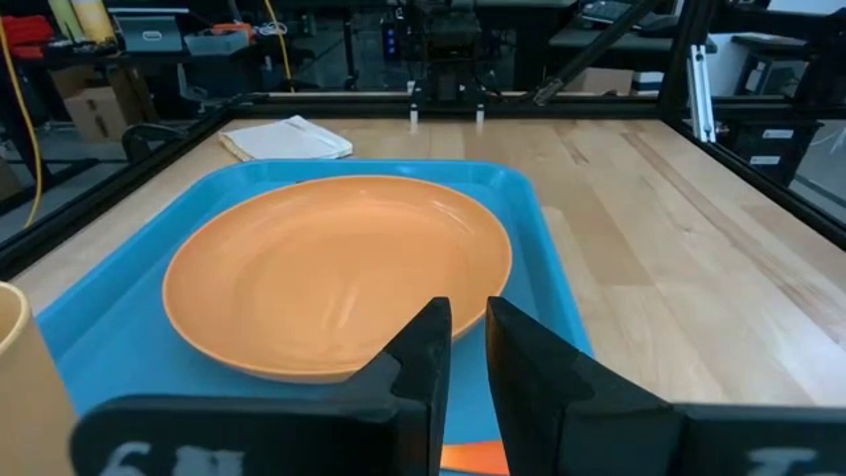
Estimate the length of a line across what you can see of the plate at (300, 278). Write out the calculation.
Physical span ≈ 24.5 cm
Edge pixels: (178, 332), (493, 216)
Apparent span = sqrt((493 - 178)^2 + (332 - 216)^2) = 336 px
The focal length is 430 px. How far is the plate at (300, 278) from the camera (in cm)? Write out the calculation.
Distance = focal length * physical span / apparent span = 430 * 24.5 / 336 = 31.4 cm
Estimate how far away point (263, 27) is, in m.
2.201
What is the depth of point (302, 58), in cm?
329.7
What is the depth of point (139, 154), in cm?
56.2
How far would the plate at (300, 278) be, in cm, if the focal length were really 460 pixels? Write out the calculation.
Distance = focal length * physical span / apparent span = 460 * 24.5 / 336 = 33.5 cm
